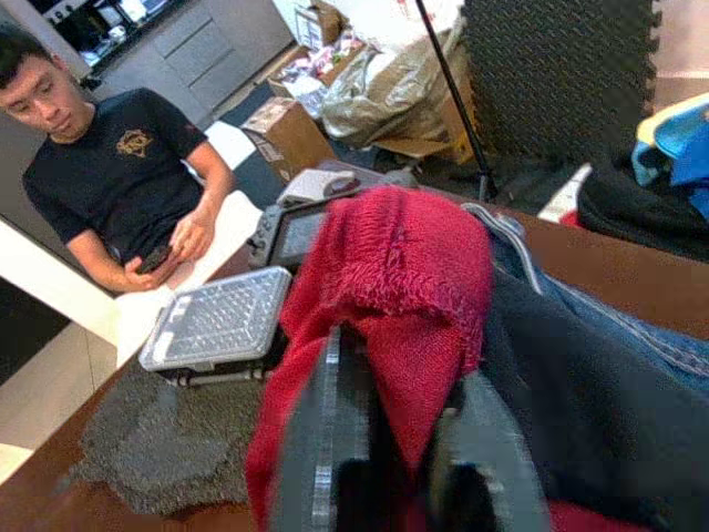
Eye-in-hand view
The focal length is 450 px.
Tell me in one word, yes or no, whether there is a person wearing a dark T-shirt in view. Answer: Yes
Find the distance between the red fabric at <399, 266> and the surface at <593, 98>. [metres] Answer: 1.285
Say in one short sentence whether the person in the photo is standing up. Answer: No, the person is sitting down.
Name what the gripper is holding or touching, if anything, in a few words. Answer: A piece of red fabric
